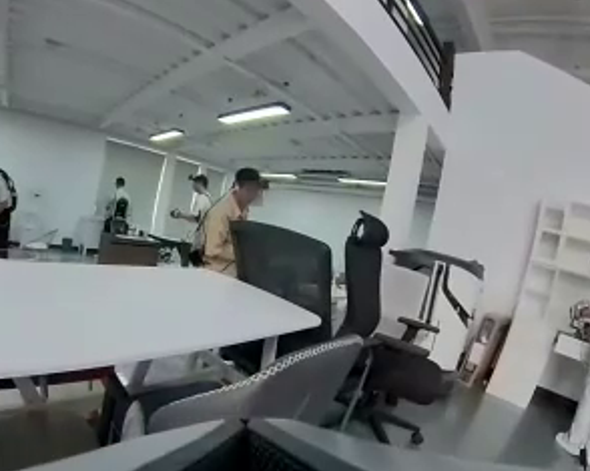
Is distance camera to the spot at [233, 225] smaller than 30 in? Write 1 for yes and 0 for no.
0

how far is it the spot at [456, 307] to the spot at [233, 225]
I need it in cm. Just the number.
186

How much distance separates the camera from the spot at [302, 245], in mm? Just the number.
887

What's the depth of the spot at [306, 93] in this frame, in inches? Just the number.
138

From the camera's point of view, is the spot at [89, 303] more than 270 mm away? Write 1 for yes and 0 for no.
1

